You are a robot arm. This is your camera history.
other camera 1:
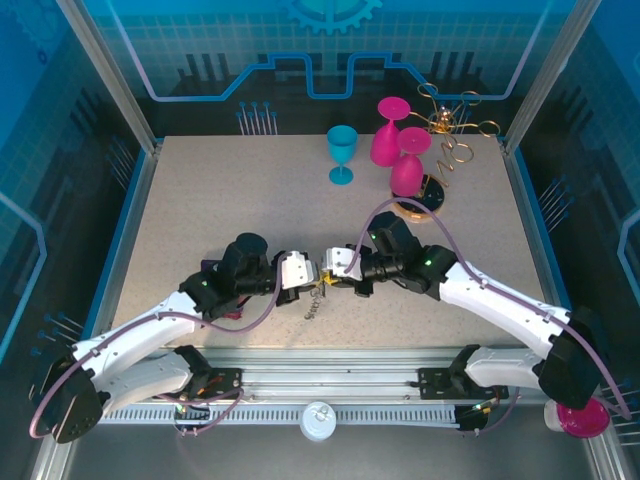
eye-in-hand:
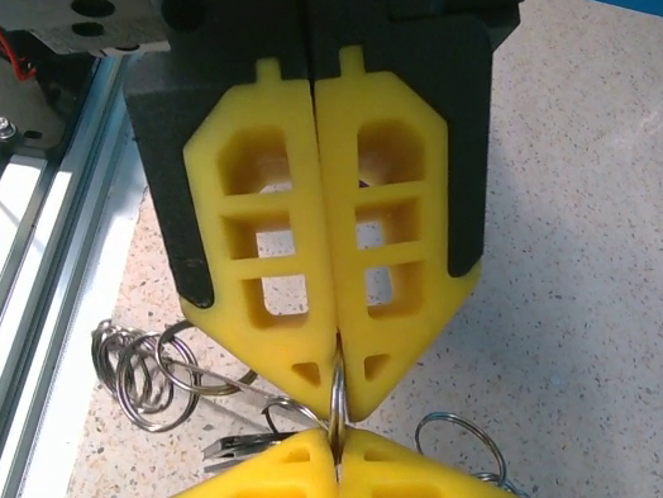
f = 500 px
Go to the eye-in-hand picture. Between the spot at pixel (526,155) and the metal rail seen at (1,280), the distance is 39.5 cm.
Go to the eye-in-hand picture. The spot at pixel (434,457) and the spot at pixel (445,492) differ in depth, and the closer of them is the spot at pixel (445,492).
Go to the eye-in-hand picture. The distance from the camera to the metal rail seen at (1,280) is 27.8 cm.
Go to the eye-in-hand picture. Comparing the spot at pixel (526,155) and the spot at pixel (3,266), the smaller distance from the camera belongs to the spot at pixel (3,266).
